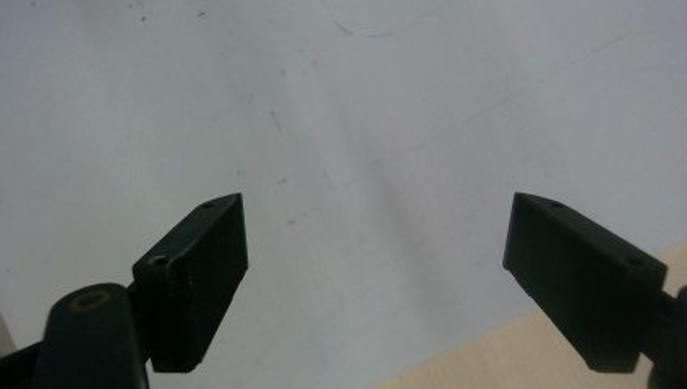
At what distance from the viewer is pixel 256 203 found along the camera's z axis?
0.23 metres

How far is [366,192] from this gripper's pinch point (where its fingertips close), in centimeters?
11.1

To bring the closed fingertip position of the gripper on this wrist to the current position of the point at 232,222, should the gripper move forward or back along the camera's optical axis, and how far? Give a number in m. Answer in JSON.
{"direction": "back", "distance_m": 0.020}

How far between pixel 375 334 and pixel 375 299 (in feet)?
0.07

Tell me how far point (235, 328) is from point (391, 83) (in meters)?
0.19

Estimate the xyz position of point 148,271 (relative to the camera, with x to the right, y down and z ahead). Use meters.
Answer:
(-0.036, 0.014, 0.065)

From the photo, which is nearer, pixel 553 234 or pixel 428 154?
pixel 553 234

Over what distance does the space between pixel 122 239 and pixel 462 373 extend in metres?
0.24

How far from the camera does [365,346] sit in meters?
0.22

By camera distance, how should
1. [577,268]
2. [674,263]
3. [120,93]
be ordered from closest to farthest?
[577,268]
[674,263]
[120,93]

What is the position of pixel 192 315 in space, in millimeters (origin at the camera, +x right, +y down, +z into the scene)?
(-30, 24, 70)

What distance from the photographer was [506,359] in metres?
0.21

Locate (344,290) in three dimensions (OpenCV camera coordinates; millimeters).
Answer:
(1, 61, 223)

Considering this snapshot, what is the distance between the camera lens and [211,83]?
0.23 metres

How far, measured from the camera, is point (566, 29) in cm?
21.5

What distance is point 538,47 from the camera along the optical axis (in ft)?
0.71

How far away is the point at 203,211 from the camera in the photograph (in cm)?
8.8

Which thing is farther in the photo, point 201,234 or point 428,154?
point 428,154

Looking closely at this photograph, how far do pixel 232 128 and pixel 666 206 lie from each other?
0.27m

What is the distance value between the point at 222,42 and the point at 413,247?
18.3cm

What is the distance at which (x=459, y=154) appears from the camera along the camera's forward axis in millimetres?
219

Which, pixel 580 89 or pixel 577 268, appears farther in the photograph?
pixel 580 89

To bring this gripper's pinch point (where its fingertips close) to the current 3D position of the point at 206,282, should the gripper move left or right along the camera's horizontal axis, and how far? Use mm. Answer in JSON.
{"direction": "left", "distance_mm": 39}

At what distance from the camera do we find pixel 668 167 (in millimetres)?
208

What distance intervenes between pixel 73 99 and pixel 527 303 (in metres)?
0.33

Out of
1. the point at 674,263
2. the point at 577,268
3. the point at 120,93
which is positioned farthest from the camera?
the point at 120,93

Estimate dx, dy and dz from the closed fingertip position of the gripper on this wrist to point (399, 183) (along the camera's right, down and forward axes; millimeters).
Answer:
(27, -13, 109)
